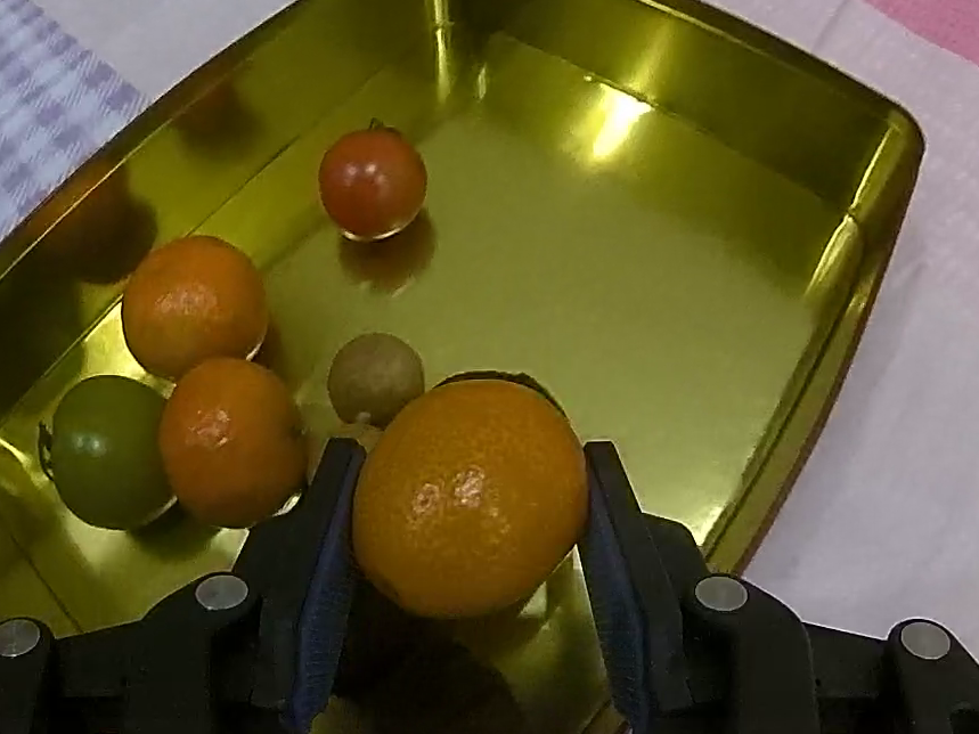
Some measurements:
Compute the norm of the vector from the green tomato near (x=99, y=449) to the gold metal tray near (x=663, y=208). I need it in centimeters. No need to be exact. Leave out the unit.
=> 17
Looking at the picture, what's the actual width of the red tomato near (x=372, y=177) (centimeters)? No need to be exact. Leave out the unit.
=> 3
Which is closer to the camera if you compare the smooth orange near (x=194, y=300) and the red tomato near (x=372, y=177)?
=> smooth orange
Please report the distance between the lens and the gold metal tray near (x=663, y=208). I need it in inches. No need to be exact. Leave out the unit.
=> 8
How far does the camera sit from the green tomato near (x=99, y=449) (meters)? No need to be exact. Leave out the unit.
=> 0.14
